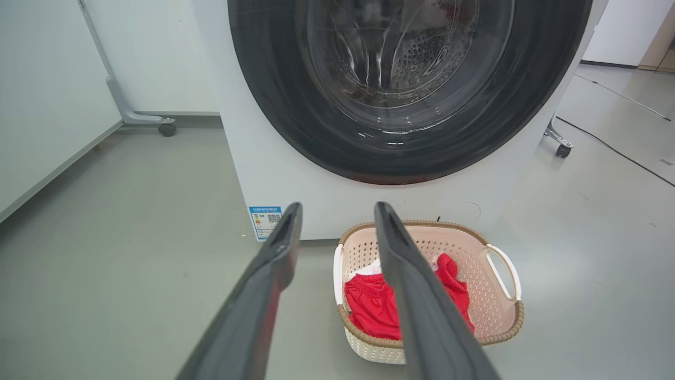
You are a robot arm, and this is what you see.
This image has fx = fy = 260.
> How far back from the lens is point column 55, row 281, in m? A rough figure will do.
Maybe 0.54 m.
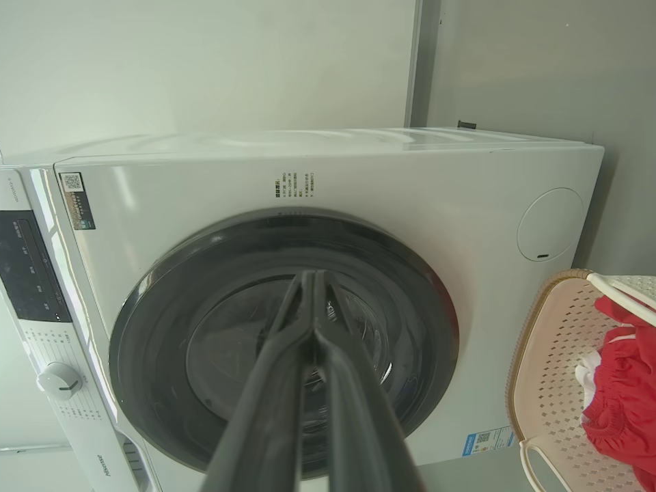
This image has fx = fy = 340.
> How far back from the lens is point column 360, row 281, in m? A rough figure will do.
Maybe 0.46 m.
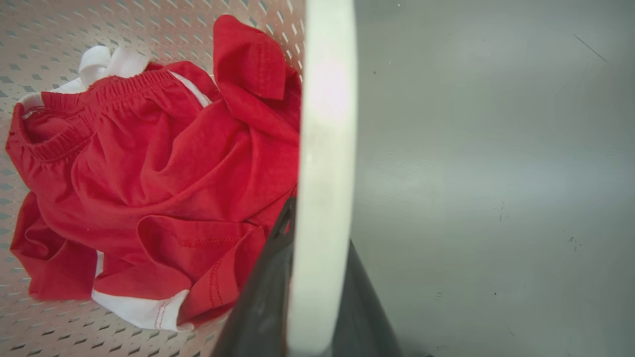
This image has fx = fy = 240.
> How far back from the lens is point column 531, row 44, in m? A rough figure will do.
Maybe 0.19 m.
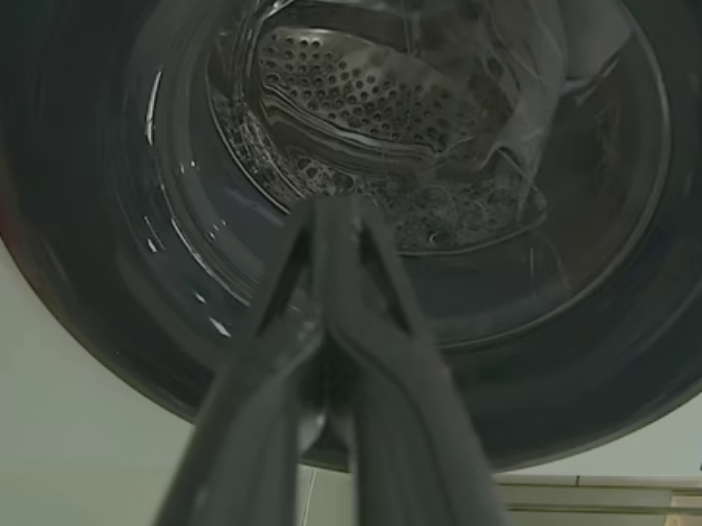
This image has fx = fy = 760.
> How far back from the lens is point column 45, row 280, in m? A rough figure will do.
Maybe 0.47 m.
